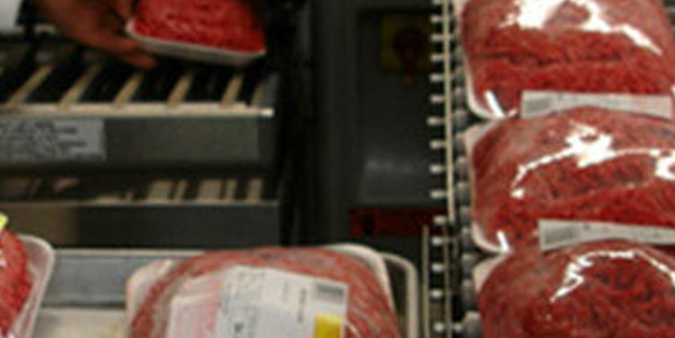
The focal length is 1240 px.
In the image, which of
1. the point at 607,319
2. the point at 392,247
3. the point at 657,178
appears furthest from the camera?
the point at 392,247

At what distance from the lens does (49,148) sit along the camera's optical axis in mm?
1921

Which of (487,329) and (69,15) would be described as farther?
(69,15)

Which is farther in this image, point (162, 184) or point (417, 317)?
point (162, 184)

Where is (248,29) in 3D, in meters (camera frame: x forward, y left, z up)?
(2.08, 0.15, 0.23)

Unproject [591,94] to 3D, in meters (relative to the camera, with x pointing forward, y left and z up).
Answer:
(1.29, -0.26, 0.08)

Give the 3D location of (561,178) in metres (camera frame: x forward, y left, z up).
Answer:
(1.16, -0.21, -0.01)

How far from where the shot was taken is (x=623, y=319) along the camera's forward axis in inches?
37.3

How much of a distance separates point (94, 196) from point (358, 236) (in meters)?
0.50

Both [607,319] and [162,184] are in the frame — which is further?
[162,184]

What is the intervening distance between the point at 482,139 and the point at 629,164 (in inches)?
6.7

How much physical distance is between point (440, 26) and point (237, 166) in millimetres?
438

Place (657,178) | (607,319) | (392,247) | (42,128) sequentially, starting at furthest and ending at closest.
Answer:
(392,247), (42,128), (657,178), (607,319)

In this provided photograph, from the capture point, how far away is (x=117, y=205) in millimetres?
1952

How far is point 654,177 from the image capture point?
3.71 feet

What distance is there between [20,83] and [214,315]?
1159 mm

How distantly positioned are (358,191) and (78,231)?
1.74 ft

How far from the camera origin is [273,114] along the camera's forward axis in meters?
1.92

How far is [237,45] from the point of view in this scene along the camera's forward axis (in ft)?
6.72

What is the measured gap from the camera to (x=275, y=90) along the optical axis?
6.64 feet

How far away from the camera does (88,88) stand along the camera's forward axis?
2038 mm

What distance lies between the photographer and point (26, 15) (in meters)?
2.26

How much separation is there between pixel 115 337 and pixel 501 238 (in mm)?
376
